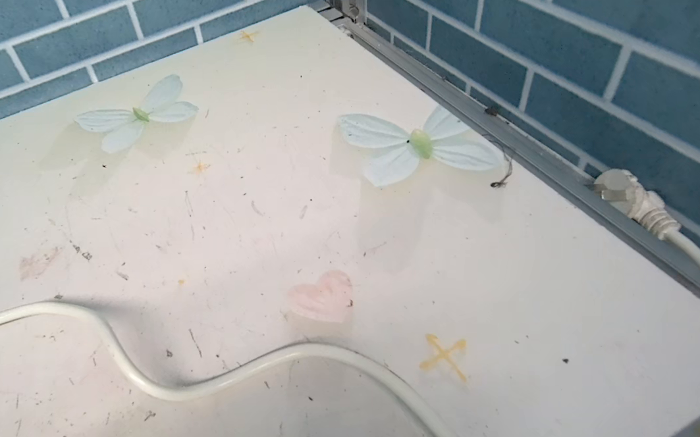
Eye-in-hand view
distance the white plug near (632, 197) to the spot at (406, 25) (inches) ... 10.7
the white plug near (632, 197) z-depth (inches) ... 13.1
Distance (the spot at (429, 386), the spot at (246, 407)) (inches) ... 3.4
